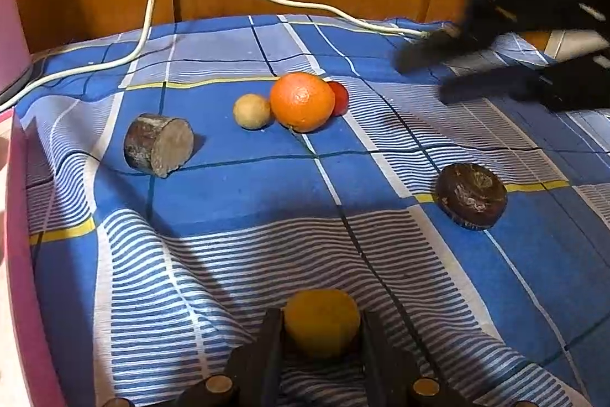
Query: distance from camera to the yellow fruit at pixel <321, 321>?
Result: Approximately 109 mm.
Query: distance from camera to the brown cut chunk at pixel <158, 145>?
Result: Approximately 152 mm.
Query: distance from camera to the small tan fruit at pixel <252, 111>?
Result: Approximately 197 mm.
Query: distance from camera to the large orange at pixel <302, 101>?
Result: Approximately 192 mm.
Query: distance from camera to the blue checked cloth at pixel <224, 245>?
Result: Approximately 145 mm.
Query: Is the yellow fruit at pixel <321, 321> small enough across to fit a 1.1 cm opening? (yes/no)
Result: no
